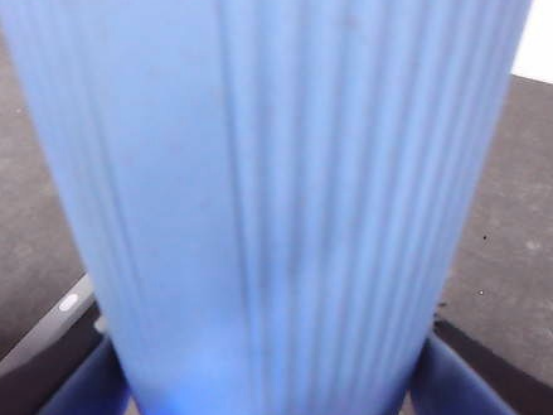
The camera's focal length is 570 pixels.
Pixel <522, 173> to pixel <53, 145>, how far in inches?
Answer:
22.3 inches or so.
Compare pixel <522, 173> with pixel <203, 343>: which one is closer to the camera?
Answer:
It looks like pixel <203, 343> is nearer.
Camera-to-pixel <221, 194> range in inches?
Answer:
That's 2.5 inches.
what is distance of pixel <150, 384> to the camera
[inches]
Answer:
Roughly 3.7 inches from the viewpoint.
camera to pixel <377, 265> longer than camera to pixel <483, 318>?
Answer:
no
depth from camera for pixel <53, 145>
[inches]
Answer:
Its depth is about 2.7 inches.
